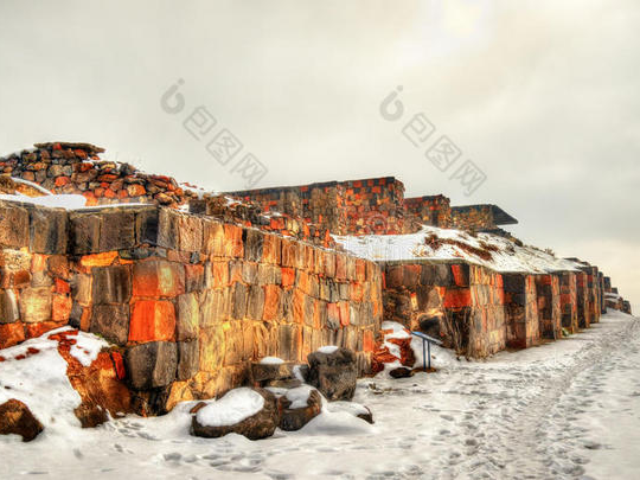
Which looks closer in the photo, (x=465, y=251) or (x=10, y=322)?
(x=10, y=322)

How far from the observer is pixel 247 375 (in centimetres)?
543

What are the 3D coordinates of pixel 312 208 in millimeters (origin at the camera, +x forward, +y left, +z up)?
(15796, 254, 1052)

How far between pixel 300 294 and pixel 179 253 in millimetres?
2473

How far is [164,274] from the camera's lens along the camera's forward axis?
4.37 m

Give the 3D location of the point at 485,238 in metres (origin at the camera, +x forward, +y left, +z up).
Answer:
(19.70, -6.78, 0.05)

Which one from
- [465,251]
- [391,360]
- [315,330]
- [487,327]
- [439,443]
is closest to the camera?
[439,443]

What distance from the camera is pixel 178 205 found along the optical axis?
7608mm

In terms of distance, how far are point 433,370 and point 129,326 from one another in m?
5.81

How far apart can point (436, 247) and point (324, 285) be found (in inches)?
271

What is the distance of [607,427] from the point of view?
4.48m

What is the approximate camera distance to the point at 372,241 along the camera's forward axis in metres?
13.9

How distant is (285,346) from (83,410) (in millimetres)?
2942

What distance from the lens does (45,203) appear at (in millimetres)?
5473

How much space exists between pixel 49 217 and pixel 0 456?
2.09 metres

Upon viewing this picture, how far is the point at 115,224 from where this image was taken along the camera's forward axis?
4.38 meters

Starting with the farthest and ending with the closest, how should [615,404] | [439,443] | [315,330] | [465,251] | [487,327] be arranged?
[465,251] → [487,327] → [315,330] → [615,404] → [439,443]

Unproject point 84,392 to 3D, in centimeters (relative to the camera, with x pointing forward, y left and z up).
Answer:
(377, 185, -120)

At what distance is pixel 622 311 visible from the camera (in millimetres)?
33426

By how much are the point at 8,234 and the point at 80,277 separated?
2.36ft

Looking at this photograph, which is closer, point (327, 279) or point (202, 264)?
point (202, 264)

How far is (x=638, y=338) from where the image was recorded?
47.4ft

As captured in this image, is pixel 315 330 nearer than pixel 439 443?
No
